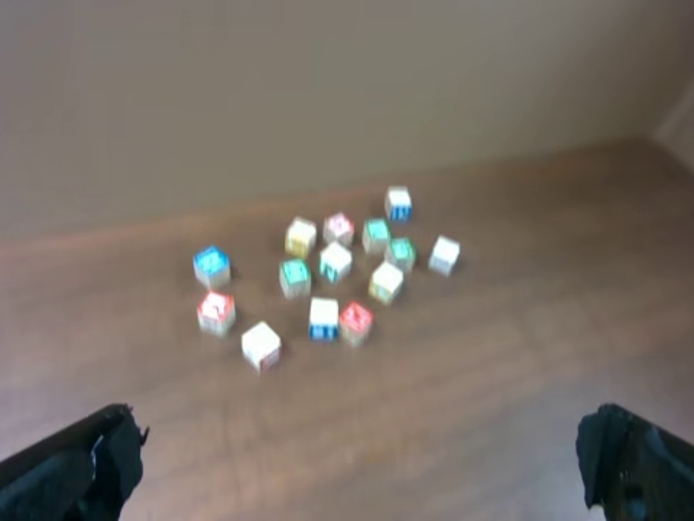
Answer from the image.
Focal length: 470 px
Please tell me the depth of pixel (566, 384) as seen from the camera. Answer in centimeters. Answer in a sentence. From the viewpoint of this photo, pixel (566, 384) is 53 centimetres away.
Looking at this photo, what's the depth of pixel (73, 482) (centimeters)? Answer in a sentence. Judging by eye, pixel (73, 482) is 8 centimetres from the camera.
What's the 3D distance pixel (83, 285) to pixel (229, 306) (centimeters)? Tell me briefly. Straight-line distance, pixel (83, 285) to pixel (229, 306): 17 centimetres.
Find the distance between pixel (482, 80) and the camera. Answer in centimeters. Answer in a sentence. Pixel (482, 80) has a depth from the camera of 66 centimetres.
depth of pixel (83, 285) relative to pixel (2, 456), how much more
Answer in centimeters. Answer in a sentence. The additional distance from the camera to pixel (83, 285), beyond pixel (2, 456), is 12 centimetres.
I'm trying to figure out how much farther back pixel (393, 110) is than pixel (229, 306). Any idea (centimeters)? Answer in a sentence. Measured from the camera, pixel (393, 110) sits behind pixel (229, 306) by 13 centimetres.
